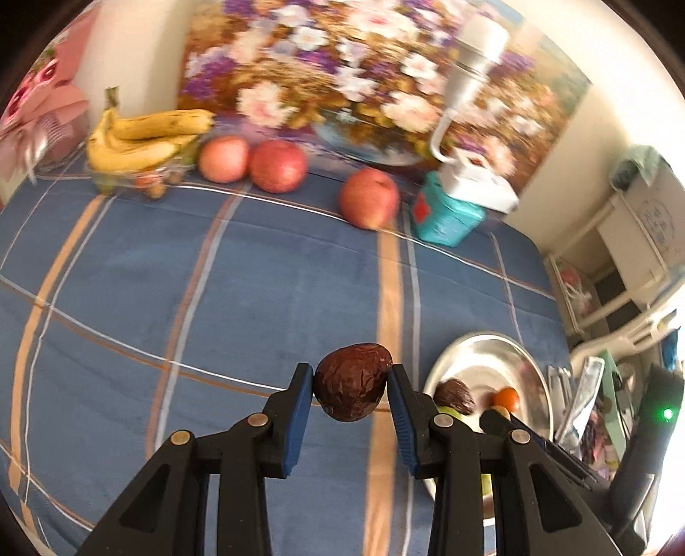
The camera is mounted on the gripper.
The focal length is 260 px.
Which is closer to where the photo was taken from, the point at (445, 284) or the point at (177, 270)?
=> The point at (177, 270)
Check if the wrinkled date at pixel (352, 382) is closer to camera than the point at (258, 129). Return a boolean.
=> True
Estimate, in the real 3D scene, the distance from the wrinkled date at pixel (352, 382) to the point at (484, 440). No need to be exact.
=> 60 mm
